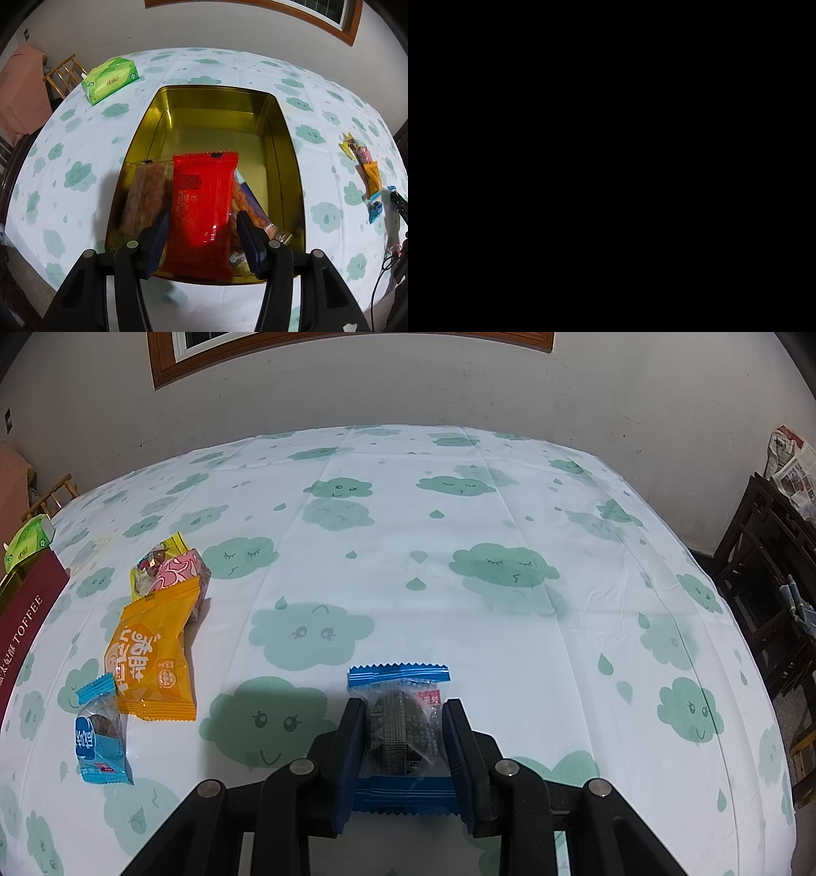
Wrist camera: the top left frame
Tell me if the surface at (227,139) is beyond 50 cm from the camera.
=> no
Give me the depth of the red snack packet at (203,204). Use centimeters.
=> Roughly 12.7 cm from the viewpoint.
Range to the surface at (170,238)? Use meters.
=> Approximately 0.120 m.
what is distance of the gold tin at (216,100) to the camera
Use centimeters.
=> Roughly 22.5 cm.
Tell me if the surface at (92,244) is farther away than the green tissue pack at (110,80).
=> no
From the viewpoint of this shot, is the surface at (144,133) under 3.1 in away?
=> no
